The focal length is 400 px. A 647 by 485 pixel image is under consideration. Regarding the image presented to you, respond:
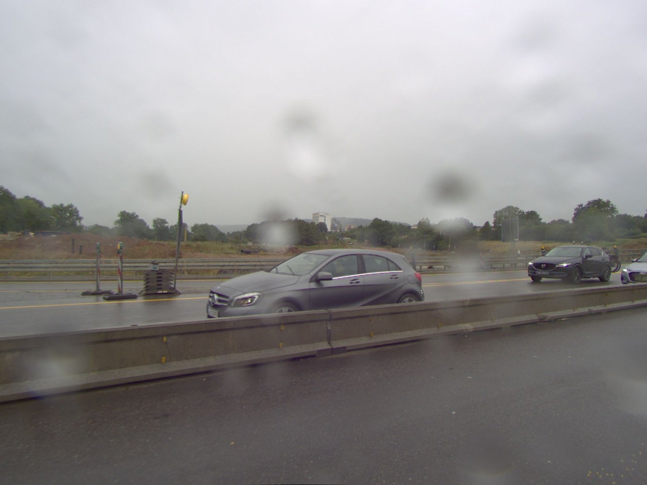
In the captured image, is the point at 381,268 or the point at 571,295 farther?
the point at 571,295

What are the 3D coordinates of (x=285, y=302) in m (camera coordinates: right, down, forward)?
(-0.61, 0.92, 6.33)

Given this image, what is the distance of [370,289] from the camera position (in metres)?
7.11

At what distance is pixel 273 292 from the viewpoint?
6.43 m

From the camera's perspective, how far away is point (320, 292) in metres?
6.61

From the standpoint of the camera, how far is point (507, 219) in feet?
96.0

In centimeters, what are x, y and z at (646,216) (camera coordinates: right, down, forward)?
(1240, -96, 1602)

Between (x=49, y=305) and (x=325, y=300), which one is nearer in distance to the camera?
(x=325, y=300)

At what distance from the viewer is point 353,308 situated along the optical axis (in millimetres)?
5811

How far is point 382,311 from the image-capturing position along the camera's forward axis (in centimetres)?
613

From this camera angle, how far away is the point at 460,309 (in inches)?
280

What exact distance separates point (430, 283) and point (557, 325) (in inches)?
96.9

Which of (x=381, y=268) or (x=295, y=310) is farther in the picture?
(x=381, y=268)

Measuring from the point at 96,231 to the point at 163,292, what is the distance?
72140mm

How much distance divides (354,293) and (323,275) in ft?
2.13

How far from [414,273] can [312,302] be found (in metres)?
2.38

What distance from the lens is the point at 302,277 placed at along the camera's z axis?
6.50 m

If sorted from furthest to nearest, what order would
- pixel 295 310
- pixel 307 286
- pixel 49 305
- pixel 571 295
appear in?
pixel 571 295, pixel 49 305, pixel 307 286, pixel 295 310

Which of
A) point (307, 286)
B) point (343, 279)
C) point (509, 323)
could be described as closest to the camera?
point (307, 286)

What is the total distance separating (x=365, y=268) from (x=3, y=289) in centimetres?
1119

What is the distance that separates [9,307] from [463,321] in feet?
30.6

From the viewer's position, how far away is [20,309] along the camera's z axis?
26.0 feet

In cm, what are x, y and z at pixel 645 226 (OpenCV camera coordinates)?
(1237, -59, 1602)
